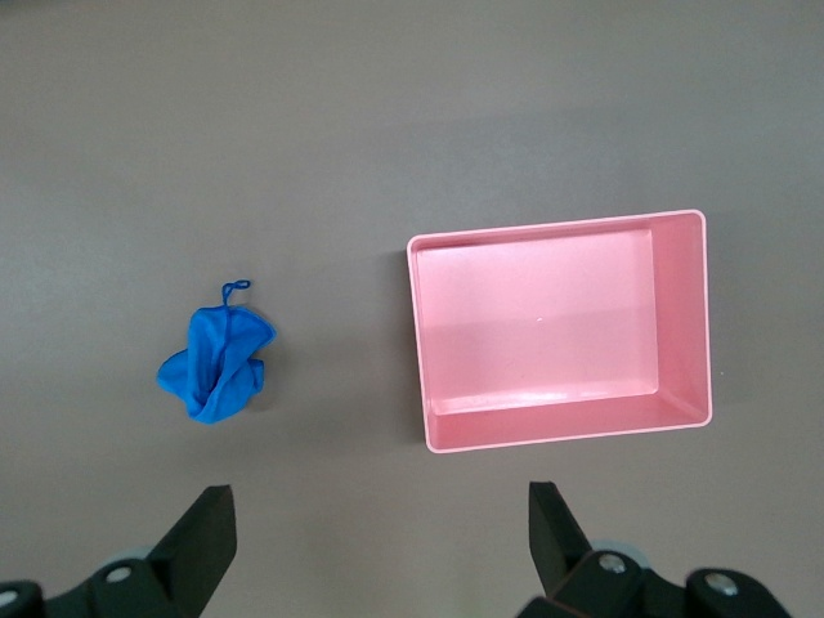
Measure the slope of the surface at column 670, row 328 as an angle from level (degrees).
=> 83
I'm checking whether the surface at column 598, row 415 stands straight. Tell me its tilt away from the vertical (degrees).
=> 6
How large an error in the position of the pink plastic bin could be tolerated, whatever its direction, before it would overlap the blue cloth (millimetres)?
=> 172
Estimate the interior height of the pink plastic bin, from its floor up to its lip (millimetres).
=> 86
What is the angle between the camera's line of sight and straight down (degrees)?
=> 6
